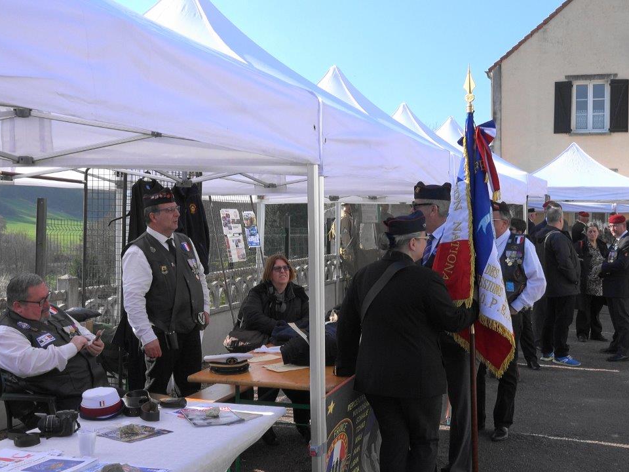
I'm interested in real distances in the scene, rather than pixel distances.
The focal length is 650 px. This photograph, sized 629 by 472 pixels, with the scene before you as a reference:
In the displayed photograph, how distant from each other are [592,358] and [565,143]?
45.7 feet

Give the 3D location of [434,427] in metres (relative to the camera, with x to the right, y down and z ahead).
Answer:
(0.66, 1.04, 3.54)

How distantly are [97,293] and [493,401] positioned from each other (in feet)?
12.6

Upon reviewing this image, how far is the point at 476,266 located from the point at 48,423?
2.50 metres

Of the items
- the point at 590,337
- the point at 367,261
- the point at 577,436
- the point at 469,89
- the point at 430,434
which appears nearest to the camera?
the point at 430,434

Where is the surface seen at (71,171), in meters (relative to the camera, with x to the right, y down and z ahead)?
(-2.24, -0.59, 5.98)

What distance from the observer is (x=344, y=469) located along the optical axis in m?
3.75

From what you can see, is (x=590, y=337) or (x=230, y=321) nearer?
(x=230, y=321)

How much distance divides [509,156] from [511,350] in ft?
60.1

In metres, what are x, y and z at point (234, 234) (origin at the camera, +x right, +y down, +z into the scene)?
(-0.97, -0.02, 7.95)

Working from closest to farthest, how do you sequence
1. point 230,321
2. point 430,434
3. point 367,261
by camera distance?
point 430,434 → point 230,321 → point 367,261

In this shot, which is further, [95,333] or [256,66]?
[95,333]

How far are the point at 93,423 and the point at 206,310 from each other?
82.4 inches

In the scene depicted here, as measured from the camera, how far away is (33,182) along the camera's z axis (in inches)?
261

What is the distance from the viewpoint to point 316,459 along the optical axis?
3.43m

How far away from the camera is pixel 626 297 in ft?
25.7

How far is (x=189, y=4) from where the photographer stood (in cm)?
455

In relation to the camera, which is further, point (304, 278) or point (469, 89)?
point (304, 278)

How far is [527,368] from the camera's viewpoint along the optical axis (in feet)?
25.0

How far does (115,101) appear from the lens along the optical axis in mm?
2161

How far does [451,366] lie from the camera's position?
4.17 metres

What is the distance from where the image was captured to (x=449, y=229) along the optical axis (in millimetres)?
3984

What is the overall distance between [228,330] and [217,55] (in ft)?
18.8
